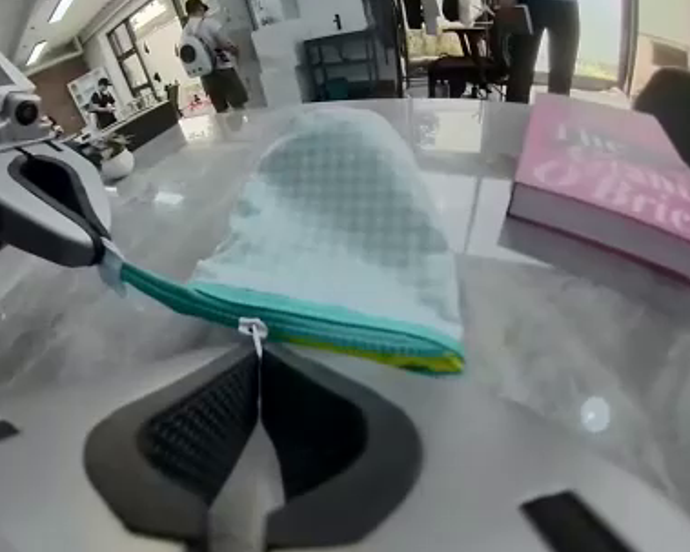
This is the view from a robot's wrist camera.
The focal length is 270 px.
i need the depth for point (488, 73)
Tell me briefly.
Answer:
5.2 feet or so.
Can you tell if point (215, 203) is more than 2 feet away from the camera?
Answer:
no
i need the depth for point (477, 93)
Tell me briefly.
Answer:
It's 6.1 feet away.
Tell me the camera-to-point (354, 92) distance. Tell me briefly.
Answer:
It's 8.4 feet away.
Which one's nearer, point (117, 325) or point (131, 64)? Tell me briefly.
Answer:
Point (117, 325) is in front.
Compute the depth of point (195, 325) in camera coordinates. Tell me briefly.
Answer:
Around 0.5 feet.
